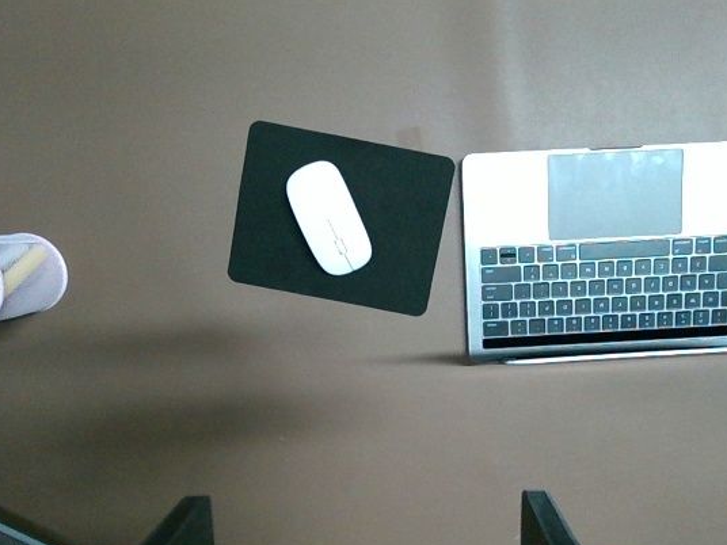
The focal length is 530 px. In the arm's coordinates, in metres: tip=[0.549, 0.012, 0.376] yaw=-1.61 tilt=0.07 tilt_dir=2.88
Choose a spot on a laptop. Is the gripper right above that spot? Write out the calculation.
Laptop: pixel (623, 250)
Spot straight below the gripper: (398, 311)
Offset right in the image ≈ 0.226 m
Offset up in the image ≈ 0.059 m
Image right, in the arm's axes = (cos(yaw), sin(yaw)) = (cos(-1.61), sin(-1.61)) = (-0.039, -0.999)
Image up, in the arm's axes = (-sin(yaw), cos(yaw)) = (0.999, -0.039)
Move = offset right × image right + offset up × image up = 0.226 × (-0.039, -0.999) + 0.059 × (0.999, -0.039) = (0.050, -0.228) m
Goal = tip + move = (0.549, 0.012) + (0.050, -0.228) = (0.599, -0.216) m
Distance to move = √(0.050² + (-0.228)²) = 0.233 m
Lined up (within 0.02 m)? 0.233 ≥ 0.02, so no
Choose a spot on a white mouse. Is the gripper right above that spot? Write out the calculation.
White mouse: pixel (319, 195)
Spot straight below the gripper: (398, 311)
Offset right in the image ≈ -0.073 m
Offset up in the image ≈ 0.116 m
Image right, in the arm's axes = (cos(yaw), sin(yaw)) = (cos(-1.61), sin(-1.61)) = (-0.039, -0.999)
Image up, in the arm's axes = (-sin(yaw), cos(yaw)) = (0.999, -0.039)
Move = offset right × image right + offset up × image up = -0.073 × (-0.039, -0.999) + 0.116 × (0.999, -0.039) = (0.119, 0.068) m
Goal = tip + move = (0.549, 0.012) + (0.119, 0.068) = (0.668, 0.080) m
Distance to move = √(0.119² + 0.068²) = 0.137 m
Lined up (within 0.02 m)? 0.137 ≥ 0.02, so no
